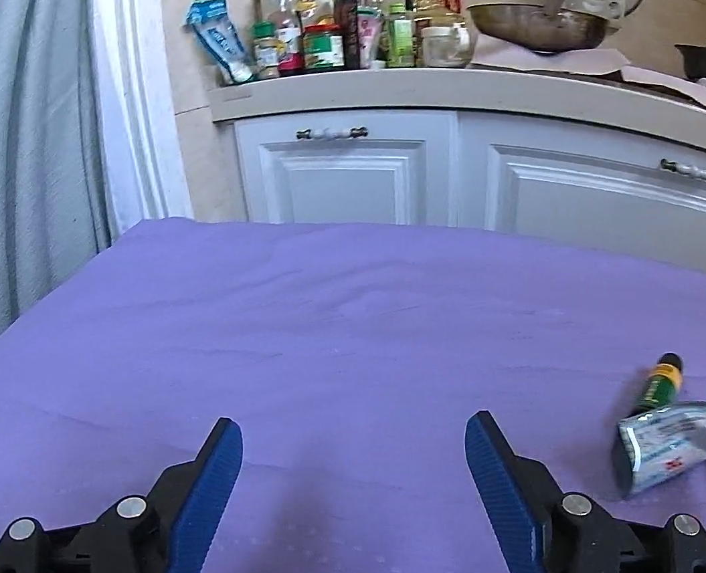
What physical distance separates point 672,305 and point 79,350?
0.498 metres

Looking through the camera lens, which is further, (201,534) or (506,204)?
(506,204)

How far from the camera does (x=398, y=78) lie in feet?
1.830

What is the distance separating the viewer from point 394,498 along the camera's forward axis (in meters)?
0.164

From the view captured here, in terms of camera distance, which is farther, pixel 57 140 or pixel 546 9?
pixel 546 9

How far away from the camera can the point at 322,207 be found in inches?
27.98

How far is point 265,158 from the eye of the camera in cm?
69.4

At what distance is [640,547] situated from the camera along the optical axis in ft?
0.187

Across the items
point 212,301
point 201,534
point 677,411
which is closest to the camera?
point 201,534

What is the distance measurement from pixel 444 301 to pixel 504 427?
0.408 ft

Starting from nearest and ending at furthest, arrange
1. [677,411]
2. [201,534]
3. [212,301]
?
[201,534] < [677,411] < [212,301]

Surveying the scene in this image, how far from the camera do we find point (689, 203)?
500 millimetres

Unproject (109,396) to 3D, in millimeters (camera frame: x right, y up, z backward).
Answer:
(-160, -69, -228)

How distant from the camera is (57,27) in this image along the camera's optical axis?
341 millimetres

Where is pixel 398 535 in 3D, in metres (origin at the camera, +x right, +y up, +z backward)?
(0.019, -0.104, -0.148)

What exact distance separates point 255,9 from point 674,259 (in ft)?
3.112

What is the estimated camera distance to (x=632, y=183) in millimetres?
528

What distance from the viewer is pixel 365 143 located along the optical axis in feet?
2.078

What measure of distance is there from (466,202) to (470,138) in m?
0.110

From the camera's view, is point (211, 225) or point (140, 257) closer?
point (140, 257)

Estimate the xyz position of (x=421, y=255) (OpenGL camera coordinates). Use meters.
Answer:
(0.062, 0.028, -0.365)

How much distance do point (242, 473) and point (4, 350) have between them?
29.2 centimetres

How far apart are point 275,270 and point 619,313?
29.2 cm
